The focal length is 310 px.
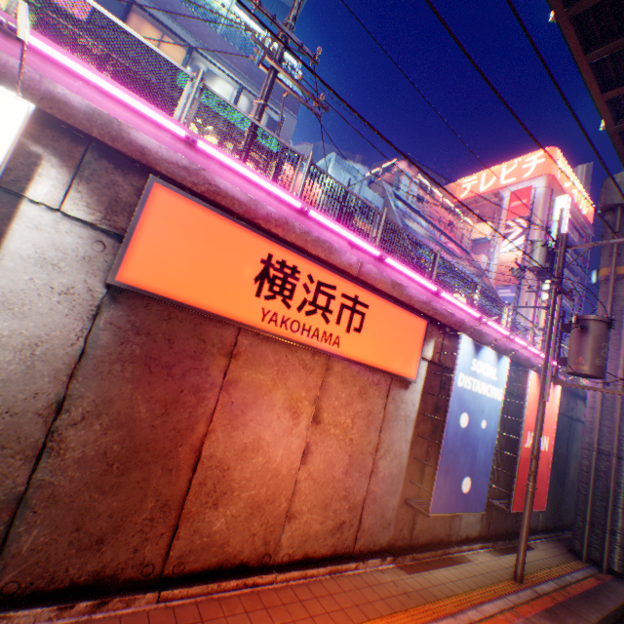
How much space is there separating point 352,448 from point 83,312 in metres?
5.58

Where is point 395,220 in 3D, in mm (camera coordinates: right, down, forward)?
(7005, -7661, 26219)

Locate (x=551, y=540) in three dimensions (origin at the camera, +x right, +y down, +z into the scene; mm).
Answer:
(9236, 8822, 12039)

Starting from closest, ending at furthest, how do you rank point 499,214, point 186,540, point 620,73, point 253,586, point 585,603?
point 186,540, point 253,586, point 585,603, point 620,73, point 499,214

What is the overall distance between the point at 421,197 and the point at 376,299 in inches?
1285

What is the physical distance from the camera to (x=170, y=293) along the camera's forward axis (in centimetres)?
461

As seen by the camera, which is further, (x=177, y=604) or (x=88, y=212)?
(x=177, y=604)

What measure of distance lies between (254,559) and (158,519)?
2.00 m

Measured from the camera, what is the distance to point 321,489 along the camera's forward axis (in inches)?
249

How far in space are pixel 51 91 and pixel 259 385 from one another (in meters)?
4.93

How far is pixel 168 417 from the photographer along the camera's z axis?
4.74m

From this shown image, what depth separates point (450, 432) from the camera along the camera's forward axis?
25.2ft

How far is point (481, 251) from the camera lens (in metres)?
42.9

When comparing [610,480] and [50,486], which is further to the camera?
[610,480]

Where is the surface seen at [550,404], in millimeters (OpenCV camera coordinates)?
(8476, 3276, 11094)

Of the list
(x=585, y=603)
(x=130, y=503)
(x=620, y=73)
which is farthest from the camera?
(x=620, y=73)

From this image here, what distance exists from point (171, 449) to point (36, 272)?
3.02 metres

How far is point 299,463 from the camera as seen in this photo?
605 cm

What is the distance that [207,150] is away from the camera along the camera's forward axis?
204 inches

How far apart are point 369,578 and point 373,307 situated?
18.5 feet

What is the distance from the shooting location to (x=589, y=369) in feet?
26.6

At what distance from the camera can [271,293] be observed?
5531mm
